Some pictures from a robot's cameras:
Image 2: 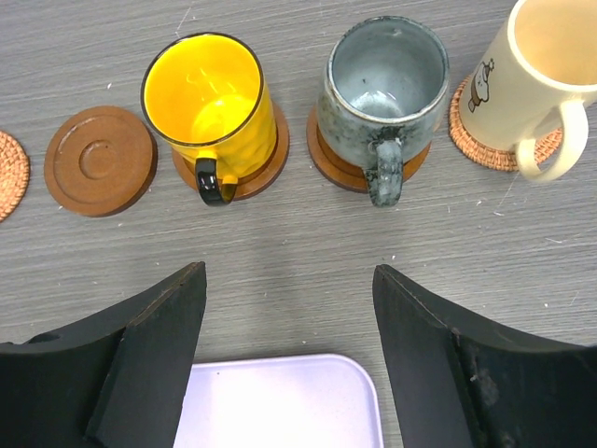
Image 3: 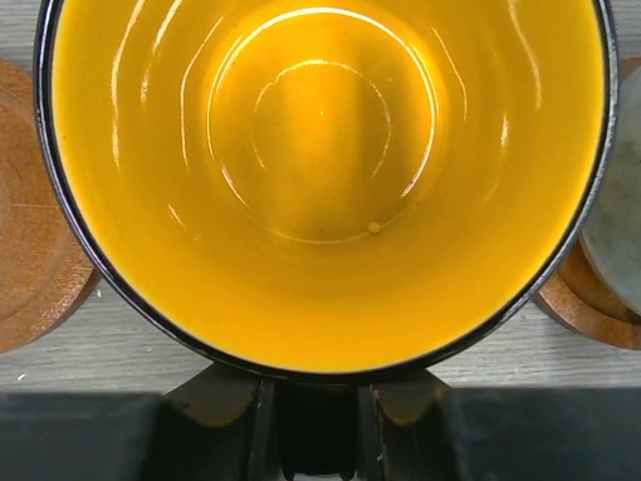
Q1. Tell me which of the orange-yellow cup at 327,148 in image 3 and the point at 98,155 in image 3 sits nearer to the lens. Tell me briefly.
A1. Looks like the point at 98,155 in image 3.

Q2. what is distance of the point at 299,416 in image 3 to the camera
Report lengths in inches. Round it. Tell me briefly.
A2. Looks like 4 inches.

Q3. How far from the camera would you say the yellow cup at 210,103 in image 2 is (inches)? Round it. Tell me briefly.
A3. Maybe 13 inches.

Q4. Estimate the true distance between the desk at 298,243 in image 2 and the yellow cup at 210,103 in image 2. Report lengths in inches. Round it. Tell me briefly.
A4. I'd say 6 inches.

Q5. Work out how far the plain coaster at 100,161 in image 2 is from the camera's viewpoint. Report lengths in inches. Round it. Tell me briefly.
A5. I'd say 14 inches.

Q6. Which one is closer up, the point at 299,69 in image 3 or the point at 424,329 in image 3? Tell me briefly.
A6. The point at 424,329 in image 3.

